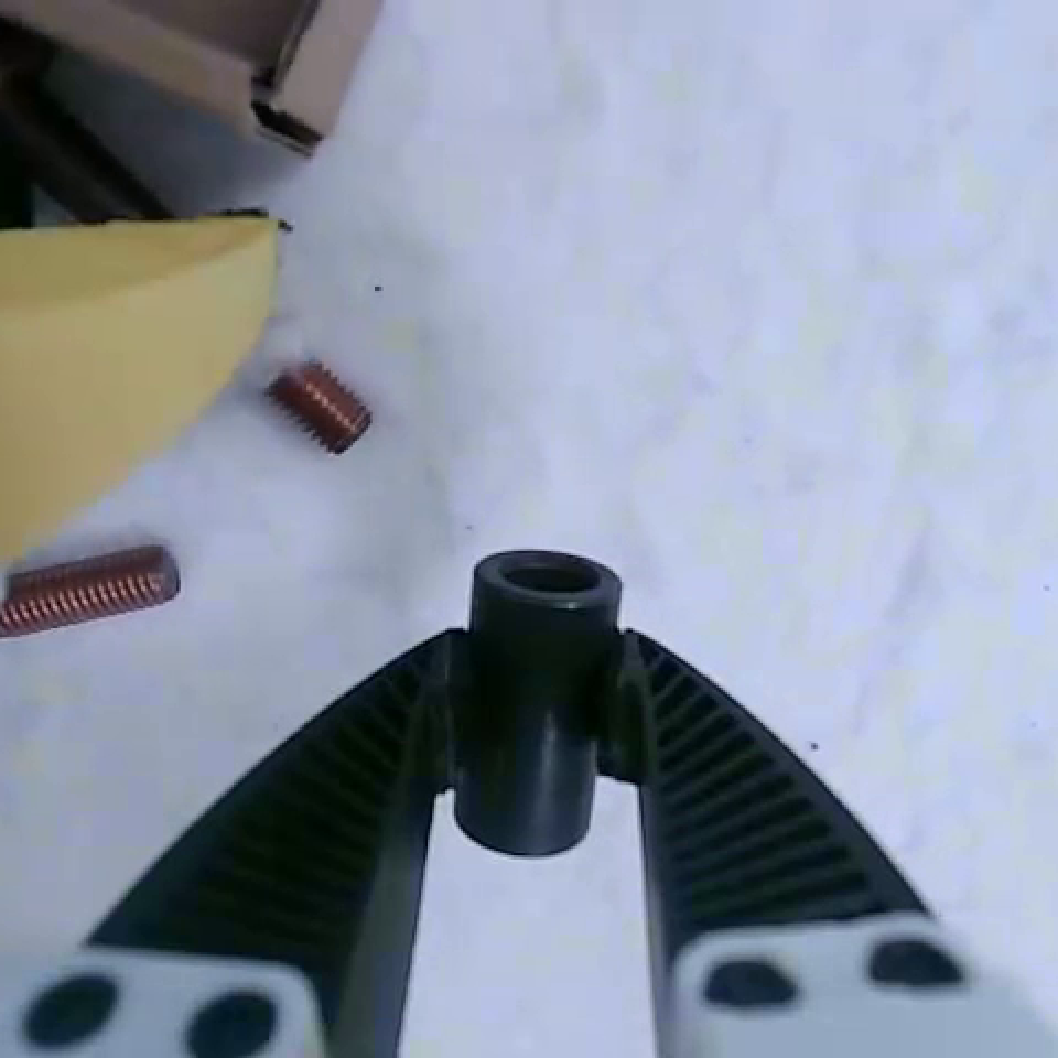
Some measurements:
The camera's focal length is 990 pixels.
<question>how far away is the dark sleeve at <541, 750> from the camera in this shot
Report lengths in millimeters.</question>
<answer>126 millimeters</answer>
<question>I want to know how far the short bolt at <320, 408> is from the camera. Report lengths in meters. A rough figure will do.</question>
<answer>0.15 meters</answer>
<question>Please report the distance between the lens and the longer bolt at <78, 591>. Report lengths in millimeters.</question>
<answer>151 millimeters</answer>
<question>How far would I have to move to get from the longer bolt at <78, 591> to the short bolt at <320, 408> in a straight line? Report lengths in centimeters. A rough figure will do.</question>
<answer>5 centimeters</answer>
